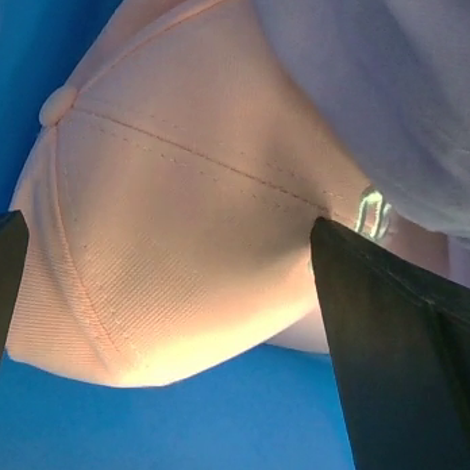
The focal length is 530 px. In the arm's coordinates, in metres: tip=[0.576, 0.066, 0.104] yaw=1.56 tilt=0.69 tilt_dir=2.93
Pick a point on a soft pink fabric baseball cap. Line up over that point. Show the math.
Soft pink fabric baseball cap: pixel (176, 245)
Where the gripper would land: (167, 224)
Error right in the picture ≈ 0.001 m
Error up in the picture ≈ -0.003 m
Picture right, in the arm's axes = (cos(yaw), sin(yaw)) = (cos(1.56), sin(1.56)) = (0.011, 1.000)
Picture up, in the arm's axes = (-sin(yaw), cos(yaw)) = (-1.000, 0.011)
Move = error right · picture right + error up · picture up = 0.001 · (0.011, 1.000) + (-0.003) · (-1.000, 0.011) = (0.003, 0.001) m
Target = tip + move = (0.576, 0.066) + (0.003, 0.001) = (0.579, 0.067) m
Length of the move = √(0.003² + 0.001²) = 0.003 m
Lined up before the move (within 0.02 m)? 0.003 < 0.02, so yes
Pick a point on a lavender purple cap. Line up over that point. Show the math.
Lavender purple cap: pixel (419, 15)
Where the gripper would land: (167, 224)
Error right in the picture ≈ 0.046 m
Error up in the picture ≈ 0.057 m
Picture right, in the arm's axes = (cos(yaw), sin(yaw)) = (cos(1.56), sin(1.56)) = (0.011, 1.000)
Picture up, in the arm's axes = (-sin(yaw), cos(yaw)) = (-1.000, 0.011)
Move = error right · picture right + error up · picture up = 0.046 · (0.011, 1.000) + 0.057 · (-1.000, 0.011) = (-0.056, 0.047) m
Target = tip + move = (0.576, 0.066) + (-0.056, 0.047) = (0.520, 0.113) m
Length of the move = √((-0.056)² + 0.047²) = 0.073 m
Lined up before the move (within 0.02 m)? 0.073 ≥ 0.02, so no
